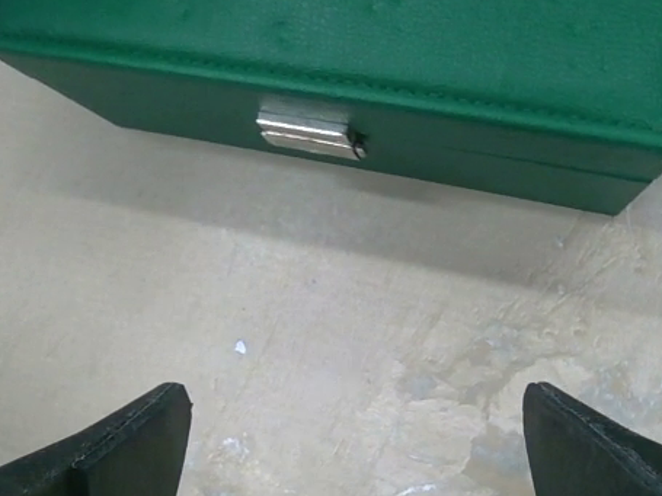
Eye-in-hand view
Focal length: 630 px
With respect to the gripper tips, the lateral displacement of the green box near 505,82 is 42 mm to the right.
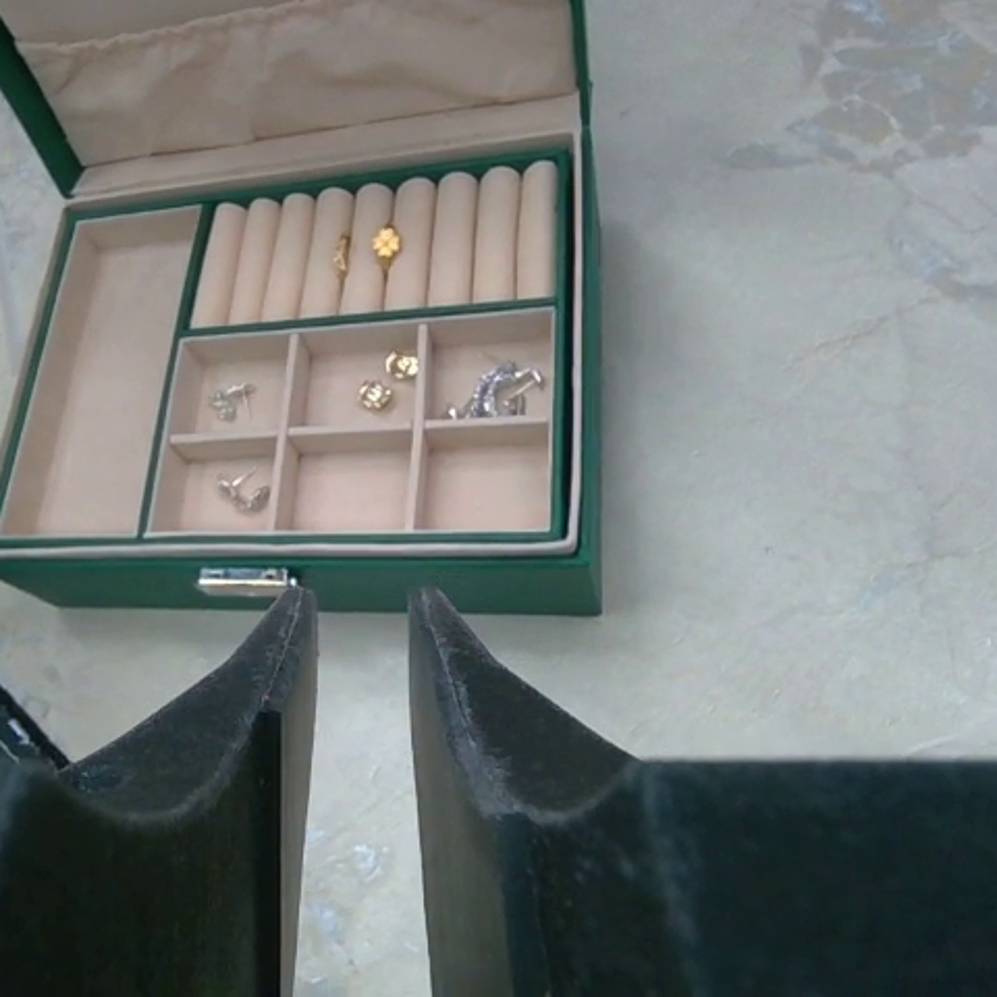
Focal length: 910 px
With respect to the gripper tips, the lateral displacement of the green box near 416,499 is 17 mm to the right.
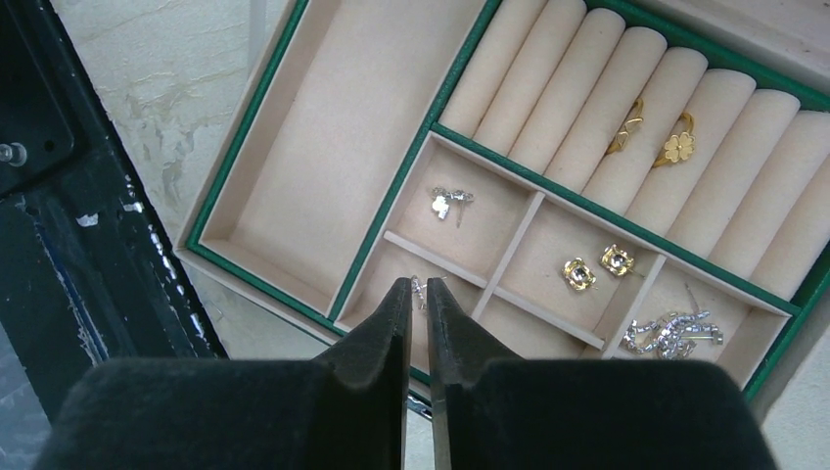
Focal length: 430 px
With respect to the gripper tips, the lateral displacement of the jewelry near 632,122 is 76 mm to the right.
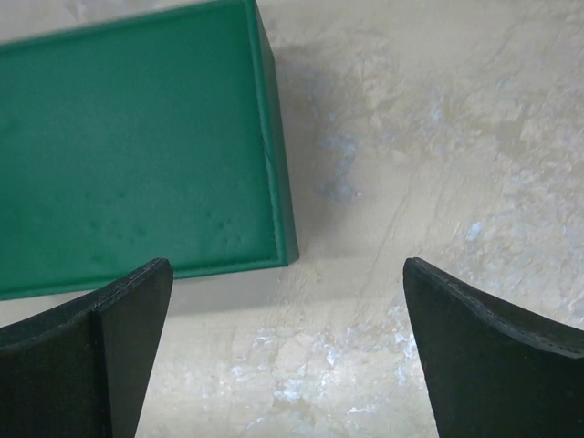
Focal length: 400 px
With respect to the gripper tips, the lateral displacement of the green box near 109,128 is 112 mm to the left.
